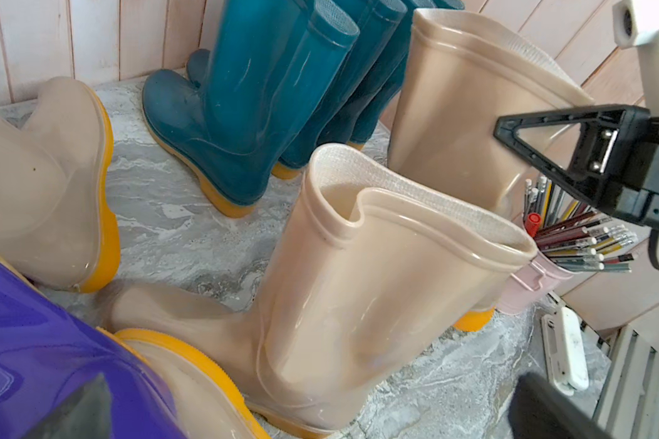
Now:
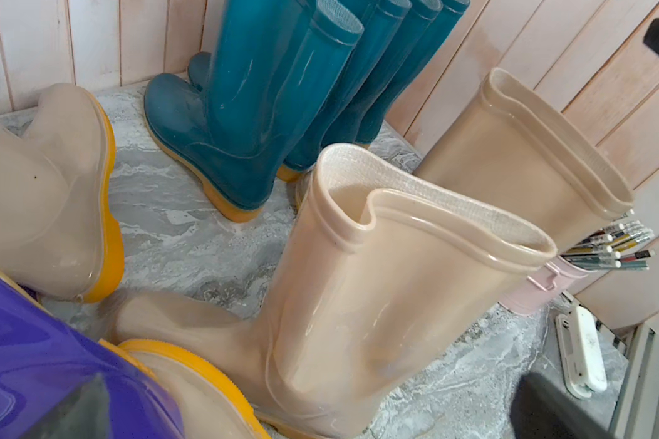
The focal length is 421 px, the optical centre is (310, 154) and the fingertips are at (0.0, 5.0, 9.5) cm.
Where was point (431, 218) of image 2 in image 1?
[418, 217]
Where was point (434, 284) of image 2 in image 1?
[420, 280]
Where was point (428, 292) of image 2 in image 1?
[415, 288]
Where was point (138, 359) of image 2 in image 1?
[133, 347]
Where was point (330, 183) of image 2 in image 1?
[322, 181]
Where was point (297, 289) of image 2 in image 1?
[288, 282]
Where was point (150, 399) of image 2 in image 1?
[145, 383]
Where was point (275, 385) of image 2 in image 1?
[266, 376]
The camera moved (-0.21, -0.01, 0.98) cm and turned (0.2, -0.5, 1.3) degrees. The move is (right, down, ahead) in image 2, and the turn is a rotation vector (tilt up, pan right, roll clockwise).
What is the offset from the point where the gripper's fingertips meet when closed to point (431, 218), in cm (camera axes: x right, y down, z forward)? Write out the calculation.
Match in image 1: (418, 217)
Lens distortion: small
With the camera's turn undone = (418, 217) rotated by (-0.2, 0.5, -1.3) degrees = (423, 216)
Disparity in x = 423 - 431 = -8 px, too small to triangulate
Estimated depth ≈ 22.6 cm
Right of the camera ≈ 6.5 cm
Down from the camera ≈ 3.2 cm
From the fingertips = (right, down, depth) - fingertips = (6.5, 3.2, 22.6) - (0.0, 5.0, 9.5) = (6.5, -1.8, 13.1) cm
Between the fingers? no
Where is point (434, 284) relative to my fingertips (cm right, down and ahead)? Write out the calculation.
Match in image 1: (420, 280)
Lens distortion: small
With the camera's turn undone = (420, 280) rotated by (-0.2, 0.5, -1.3) degrees = (427, 279)
Disparity in x = 427 - 434 = -7 px, too small to triangulate
Estimated depth ≈ 24.4 cm
Right of the camera ≈ 7.2 cm
Down from the camera ≈ 7.0 cm
From the fingertips = (right, down, depth) - fingertips = (7.2, 7.0, 24.4) - (0.0, 5.0, 9.5) = (7.2, 2.0, 14.9) cm
Between the fingers? no
